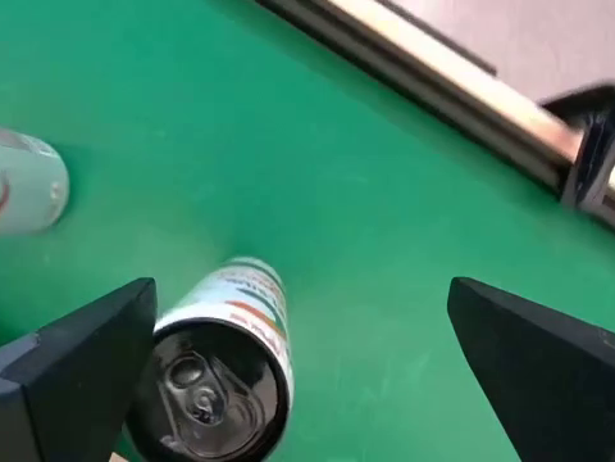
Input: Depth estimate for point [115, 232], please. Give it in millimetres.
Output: Looks like 275 mm.
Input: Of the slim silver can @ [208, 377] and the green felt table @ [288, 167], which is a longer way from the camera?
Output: That's the green felt table.
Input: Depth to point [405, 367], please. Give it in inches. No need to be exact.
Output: Looks like 12 in.
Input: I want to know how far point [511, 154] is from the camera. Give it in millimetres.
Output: I'd estimate 282 mm.
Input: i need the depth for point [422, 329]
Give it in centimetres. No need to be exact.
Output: Estimated at 29 cm.
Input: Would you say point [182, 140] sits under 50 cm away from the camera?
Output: yes
